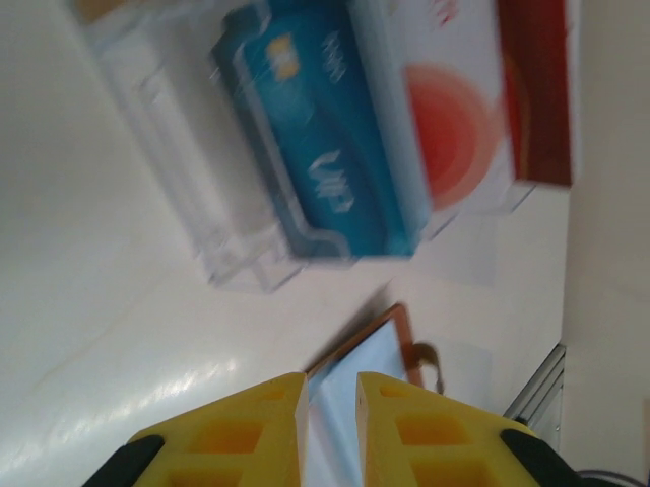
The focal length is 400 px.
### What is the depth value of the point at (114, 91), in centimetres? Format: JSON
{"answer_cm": 13.5}

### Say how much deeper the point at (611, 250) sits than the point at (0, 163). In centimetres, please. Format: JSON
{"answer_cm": 47.3}

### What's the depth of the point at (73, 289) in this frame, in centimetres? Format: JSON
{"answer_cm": 13.3}

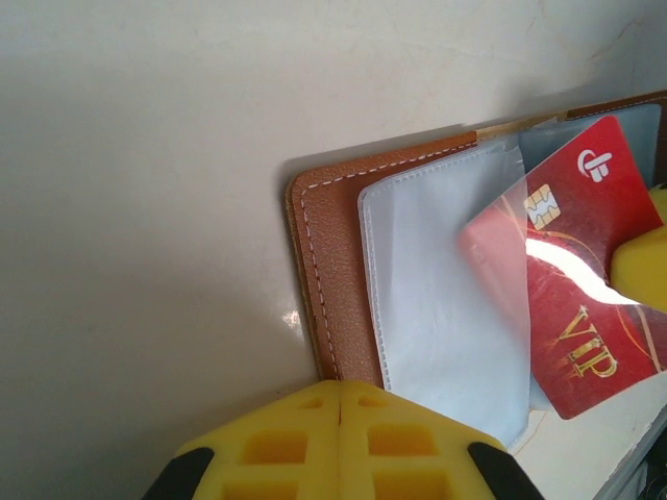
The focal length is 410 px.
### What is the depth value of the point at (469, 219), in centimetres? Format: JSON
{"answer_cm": 10.9}

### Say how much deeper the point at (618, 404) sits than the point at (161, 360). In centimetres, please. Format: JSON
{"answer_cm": 14.6}

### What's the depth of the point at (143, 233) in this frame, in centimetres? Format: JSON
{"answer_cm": 6.7}

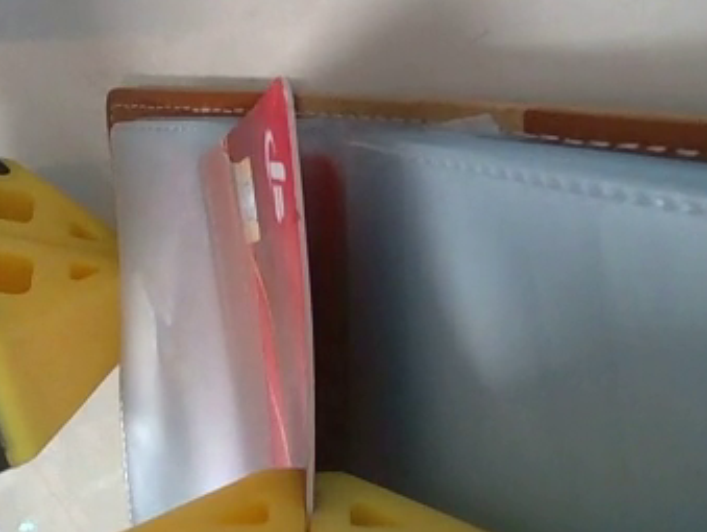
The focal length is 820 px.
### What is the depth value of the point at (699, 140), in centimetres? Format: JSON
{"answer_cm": 7.8}

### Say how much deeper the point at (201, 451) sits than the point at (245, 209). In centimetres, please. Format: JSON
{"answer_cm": 2.5}

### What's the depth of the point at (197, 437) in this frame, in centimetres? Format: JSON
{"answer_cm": 13.4}

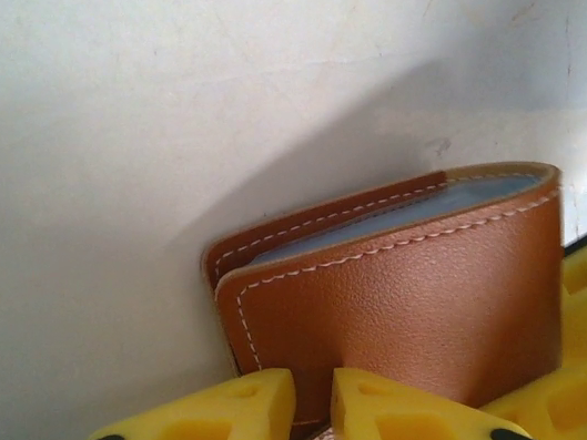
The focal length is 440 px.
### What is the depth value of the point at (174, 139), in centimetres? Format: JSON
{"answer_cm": 7.7}

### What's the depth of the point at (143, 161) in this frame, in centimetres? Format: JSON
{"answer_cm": 7.4}

